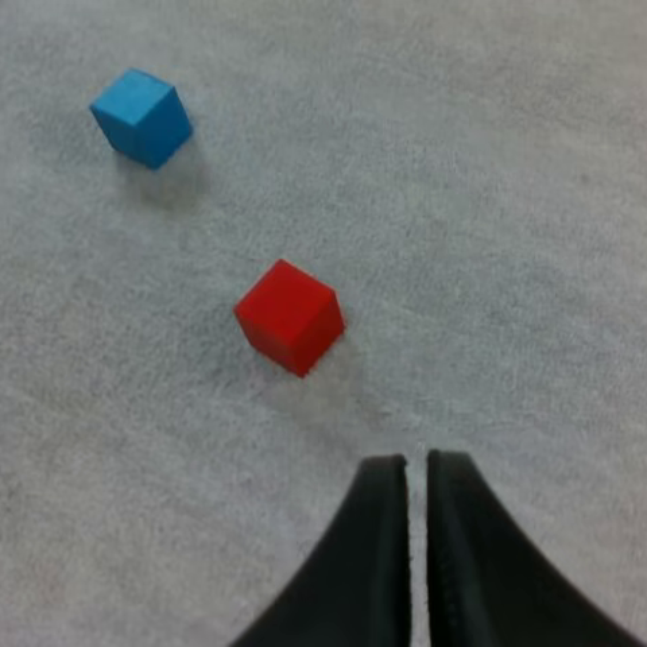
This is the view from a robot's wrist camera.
- the red cube at pixel <290, 317> span across: 2.1 in
- camera depth of the blue cube at pixel <140, 117>: 20.2 in
- the red cube at pixel <290, 317> range from camera: 16.6 in
